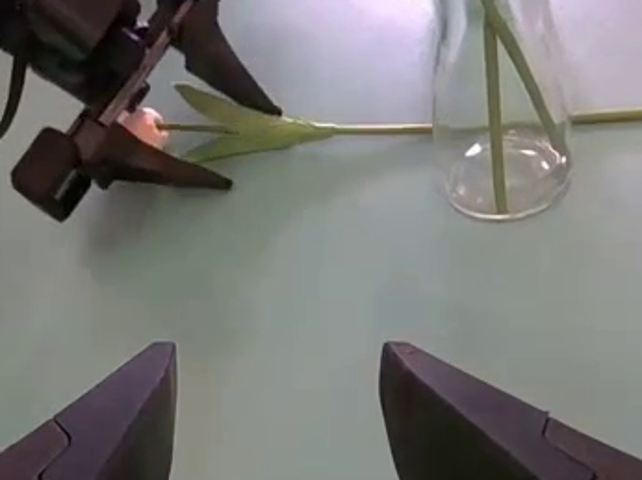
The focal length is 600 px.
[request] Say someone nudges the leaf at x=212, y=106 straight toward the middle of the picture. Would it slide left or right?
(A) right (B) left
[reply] A
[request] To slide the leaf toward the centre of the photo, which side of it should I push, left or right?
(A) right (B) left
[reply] B
